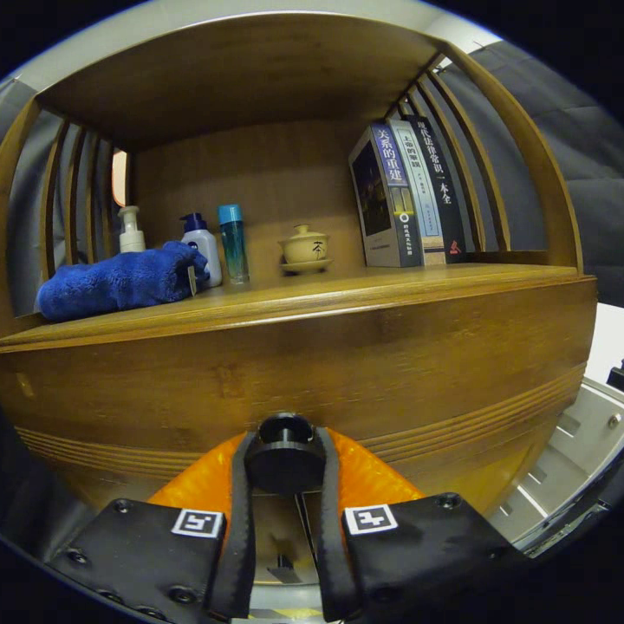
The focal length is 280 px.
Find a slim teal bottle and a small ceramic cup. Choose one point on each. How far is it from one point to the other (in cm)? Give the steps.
Slim teal bottle: at (230, 222), depth ≈ 41.4 cm
Small ceramic cup: at (308, 245), depth ≈ 42.0 cm
Difference across the image ≈ 12.9 cm
Depth difference = 42.0 - 41.4 = 0.6 cm
Distance = √(difference across the image² + depth difference²) = √(12.9² + 0.6²) = 12.9 cm
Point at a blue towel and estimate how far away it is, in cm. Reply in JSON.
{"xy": [138, 280], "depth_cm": 22.6}
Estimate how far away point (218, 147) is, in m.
0.448
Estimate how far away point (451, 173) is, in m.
0.296
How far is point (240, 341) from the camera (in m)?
0.146
